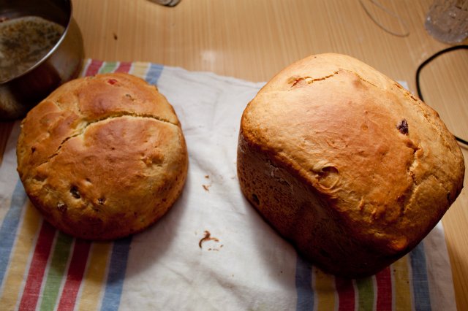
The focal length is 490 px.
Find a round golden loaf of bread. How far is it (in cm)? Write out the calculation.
Position in the image: (347, 163)
Edge pixels: (257, 95), (431, 228)
Size in pixels = sqrt((431 - 257)^2 + (228 - 95)^2) = 219 px
True size ≈ 18.0 cm
Depth = focal length * true size / size in pixels = 490 * 18.0 / 219 = 40.3 cm
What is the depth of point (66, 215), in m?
0.438
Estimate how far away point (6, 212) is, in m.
0.481
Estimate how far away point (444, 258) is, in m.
0.480
